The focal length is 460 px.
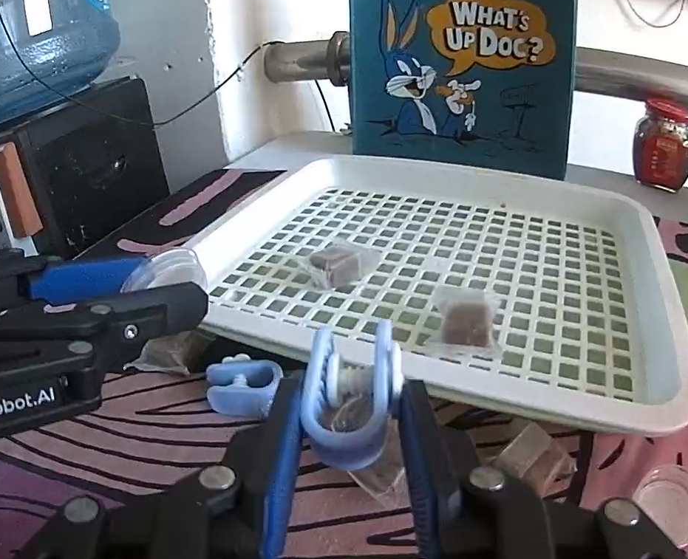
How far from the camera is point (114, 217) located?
19.94 inches

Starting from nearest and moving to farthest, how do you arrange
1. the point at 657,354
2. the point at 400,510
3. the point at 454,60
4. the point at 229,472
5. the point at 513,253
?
the point at 229,472 < the point at 400,510 < the point at 657,354 < the point at 513,253 < the point at 454,60

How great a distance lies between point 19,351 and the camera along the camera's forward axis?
9.8 centimetres

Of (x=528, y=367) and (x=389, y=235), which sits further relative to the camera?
(x=389, y=235)

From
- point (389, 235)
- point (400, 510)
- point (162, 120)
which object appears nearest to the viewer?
point (400, 510)

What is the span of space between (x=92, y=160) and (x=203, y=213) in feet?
0.587

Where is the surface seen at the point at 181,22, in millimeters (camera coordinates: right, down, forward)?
(-215, -336, 499)

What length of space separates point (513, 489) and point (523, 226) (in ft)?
0.993

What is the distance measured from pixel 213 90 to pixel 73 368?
20.57 inches

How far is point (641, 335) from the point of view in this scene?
22.4cm

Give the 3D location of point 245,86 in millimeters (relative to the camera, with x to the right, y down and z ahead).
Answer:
(-139, -269, 585)

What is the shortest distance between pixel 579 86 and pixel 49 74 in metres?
0.620

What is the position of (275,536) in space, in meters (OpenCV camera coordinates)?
(-0.013, 0.047, 0.073)

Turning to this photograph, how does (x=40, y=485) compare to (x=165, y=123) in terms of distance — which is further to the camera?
(x=165, y=123)

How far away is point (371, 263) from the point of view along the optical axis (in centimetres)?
30.8

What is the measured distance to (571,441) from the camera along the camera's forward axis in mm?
187

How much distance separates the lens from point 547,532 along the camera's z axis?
0.202 feet

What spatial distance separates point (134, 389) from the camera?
23.7 centimetres

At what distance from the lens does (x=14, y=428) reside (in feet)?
0.291

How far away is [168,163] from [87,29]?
24.9 cm

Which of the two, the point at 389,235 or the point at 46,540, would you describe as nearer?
the point at 46,540

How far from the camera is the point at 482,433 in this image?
0.199 metres

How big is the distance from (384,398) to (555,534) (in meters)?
0.058
